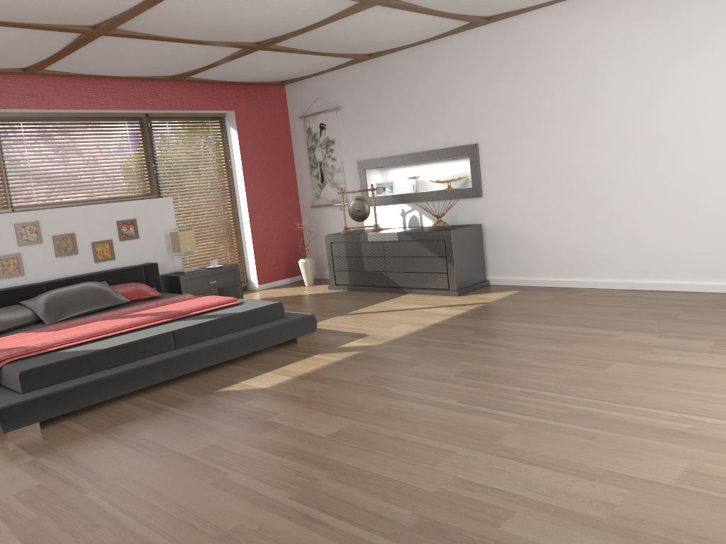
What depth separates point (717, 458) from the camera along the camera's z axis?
224cm

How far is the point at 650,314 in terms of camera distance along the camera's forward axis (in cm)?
433

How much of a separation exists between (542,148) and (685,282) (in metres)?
1.64

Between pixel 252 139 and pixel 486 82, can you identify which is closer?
pixel 486 82

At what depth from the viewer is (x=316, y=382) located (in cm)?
365

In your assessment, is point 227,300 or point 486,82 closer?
point 227,300

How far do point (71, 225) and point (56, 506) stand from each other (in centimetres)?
393

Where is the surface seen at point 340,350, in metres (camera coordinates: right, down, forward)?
(-0.15, 0.54, 4.32)

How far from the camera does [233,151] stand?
24.1 feet

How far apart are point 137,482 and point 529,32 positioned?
473 cm

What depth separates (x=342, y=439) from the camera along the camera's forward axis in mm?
2790

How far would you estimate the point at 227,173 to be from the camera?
7374 millimetres

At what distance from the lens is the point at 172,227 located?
656 centimetres

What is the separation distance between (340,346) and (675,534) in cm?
283

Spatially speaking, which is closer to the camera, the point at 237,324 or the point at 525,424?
the point at 525,424

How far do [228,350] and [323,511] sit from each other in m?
2.15

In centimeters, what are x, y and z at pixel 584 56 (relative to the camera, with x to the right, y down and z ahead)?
(182, -177, 515)

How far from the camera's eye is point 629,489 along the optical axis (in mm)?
2105

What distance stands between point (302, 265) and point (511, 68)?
10.4ft

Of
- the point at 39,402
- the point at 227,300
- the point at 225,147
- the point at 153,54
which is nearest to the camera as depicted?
the point at 39,402

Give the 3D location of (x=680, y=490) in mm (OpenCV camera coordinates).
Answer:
(1040, 717, 2062)

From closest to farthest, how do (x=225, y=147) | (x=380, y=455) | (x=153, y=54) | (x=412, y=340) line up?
(x=380, y=455), (x=412, y=340), (x=153, y=54), (x=225, y=147)

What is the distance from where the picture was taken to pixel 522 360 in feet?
11.9
